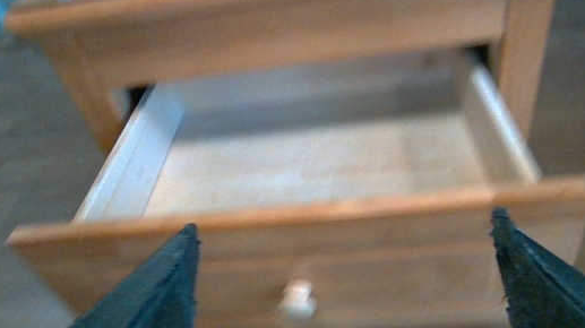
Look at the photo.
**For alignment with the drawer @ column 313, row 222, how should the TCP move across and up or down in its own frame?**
left 2 mm / down 110 mm

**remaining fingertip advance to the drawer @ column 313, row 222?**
131 mm

